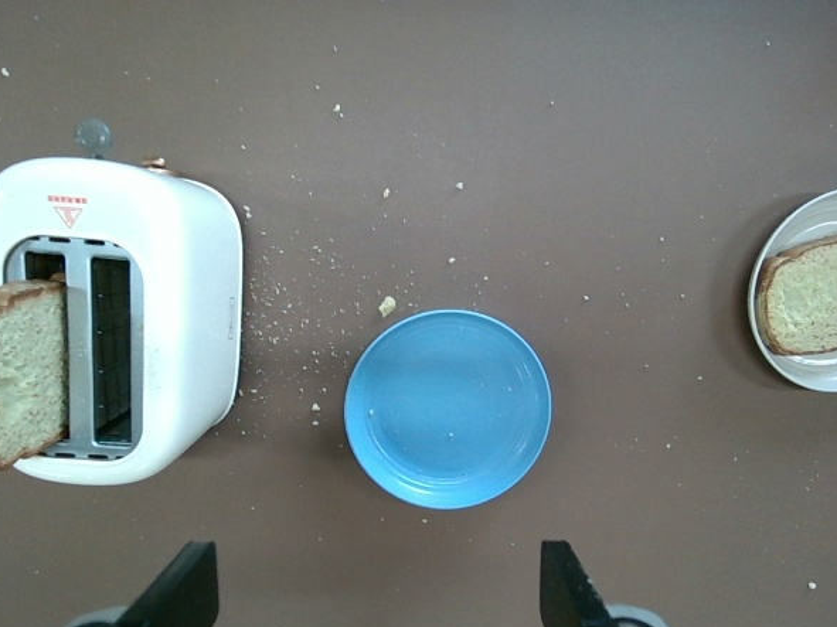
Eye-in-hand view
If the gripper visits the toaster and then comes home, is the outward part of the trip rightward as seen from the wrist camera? no
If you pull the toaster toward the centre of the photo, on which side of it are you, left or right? right
